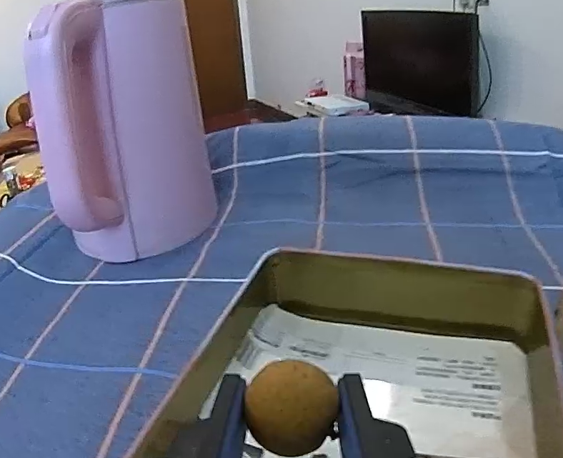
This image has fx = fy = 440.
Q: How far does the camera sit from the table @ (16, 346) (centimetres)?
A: 24.4
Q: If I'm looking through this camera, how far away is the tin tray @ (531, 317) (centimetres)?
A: 19.5
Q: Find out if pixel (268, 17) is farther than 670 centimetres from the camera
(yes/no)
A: no
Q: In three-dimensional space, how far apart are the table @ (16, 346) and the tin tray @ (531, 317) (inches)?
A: 12.2
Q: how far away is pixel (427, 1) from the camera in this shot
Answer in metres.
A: 1.747
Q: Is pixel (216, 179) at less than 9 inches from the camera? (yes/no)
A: no
